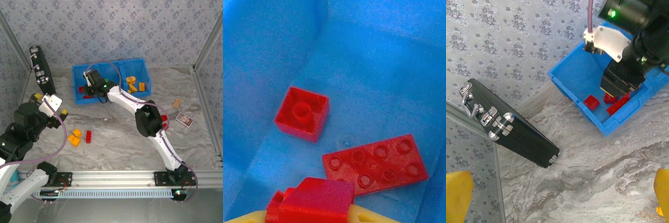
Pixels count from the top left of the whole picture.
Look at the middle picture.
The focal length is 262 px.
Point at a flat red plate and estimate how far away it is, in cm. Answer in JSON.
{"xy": [374, 163], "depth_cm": 17.2}
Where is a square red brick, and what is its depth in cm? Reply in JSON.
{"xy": [301, 112], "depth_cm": 19.5}
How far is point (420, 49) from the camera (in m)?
0.211
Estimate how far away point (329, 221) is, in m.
0.070
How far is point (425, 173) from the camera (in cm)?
16.7
